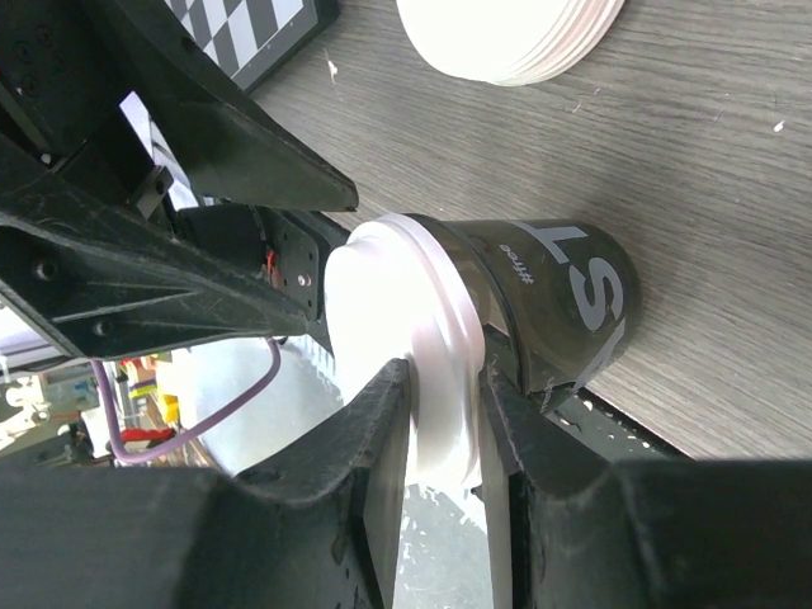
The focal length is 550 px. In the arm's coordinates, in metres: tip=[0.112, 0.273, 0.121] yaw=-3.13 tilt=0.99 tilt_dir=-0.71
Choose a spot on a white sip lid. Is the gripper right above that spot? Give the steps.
White sip lid: pixel (402, 314)
Going straight down, the gripper lands at: (597, 324)
Gap right in the image ≈ -0.006 m
Gap up in the image ≈ 0.019 m
Image right, in the arm's axes = (cos(yaw), sin(yaw)) = (cos(-3.13), sin(-3.13)) = (-1.000, -0.012)
Image up, in the arm's axes = (-sin(yaw), cos(yaw)) = (0.012, -1.000)
Move = gap right × image right + gap up × image up = -0.006 × (-1.000, -0.012) + 0.019 × (0.012, -1.000) = (0.006, -0.019) m
New position = tip + move = (0.112, 0.273) + (0.006, -0.019) = (0.118, 0.254) m
Distance to move = √(0.006² + (-0.019)²) = 0.01992 m
Lined up (within 0.02 m)? 0.01992 < 0.02, so yes
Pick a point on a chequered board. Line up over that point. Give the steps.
Chequered board: pixel (245, 31)
Going straight down, the gripper lands at: (597, 324)
Gap right in the image ≈ -0.307 m
Gap up in the image ≈ 0.140 m
Image right, in the arm's axes = (cos(yaw), sin(yaw)) = (cos(-3.13), sin(-3.13)) = (-1.000, -0.012)
Image up, in the arm's axes = (-sin(yaw), cos(yaw)) = (0.012, -1.000)
Move = gap right × image right + gap up × image up = -0.307 × (-1.000, -0.012) + 0.140 × (0.012, -1.000) = (0.309, -0.136) m
New position = tip + move = (0.112, 0.273) + (0.309, -0.136) = (0.421, 0.137) m
Distance to move = √(0.309² + (-0.136)²) = 0.338 m
Already lined up (within 0.02 m)? 0.338 ≥ 0.02, so no
